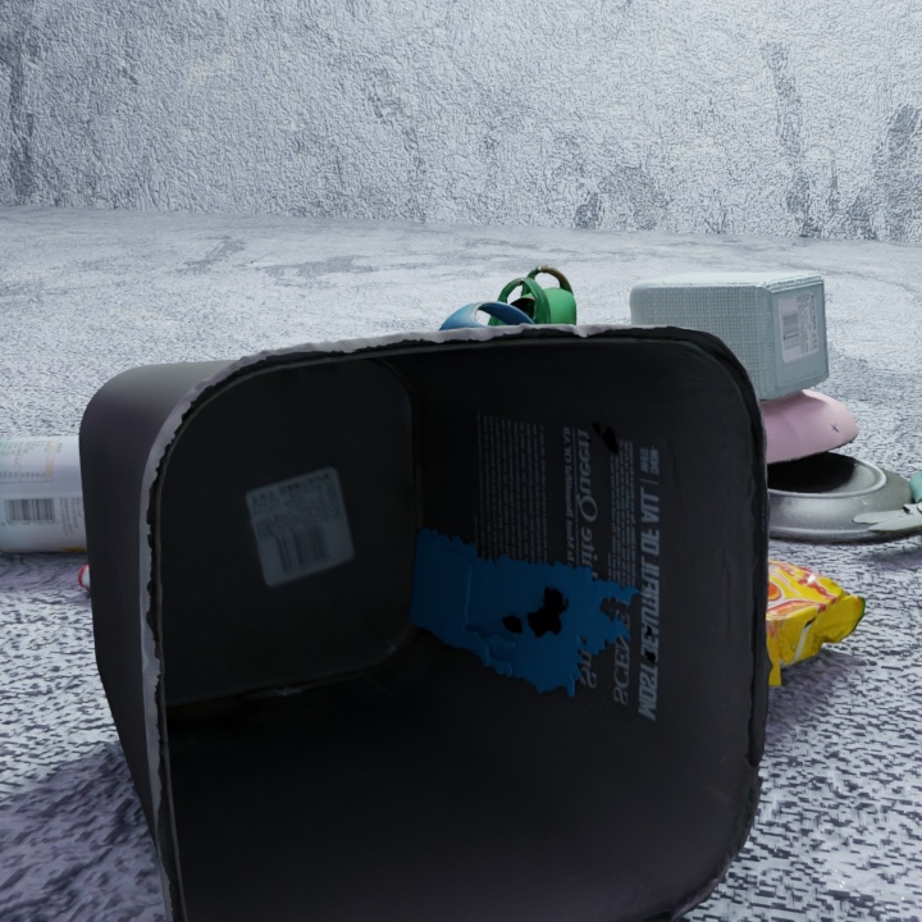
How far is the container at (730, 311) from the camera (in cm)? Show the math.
Opposite edges: (631, 321), (825, 321)
True size ≈ 13.7 cm
Size in the image = 825 − 631 = 194 px
Focal length ≈ 1180 px
Distance from the camera = focal length × true size ÷ size in the image = 1180 × 13.7 ÷ 194 = 83.3 cm
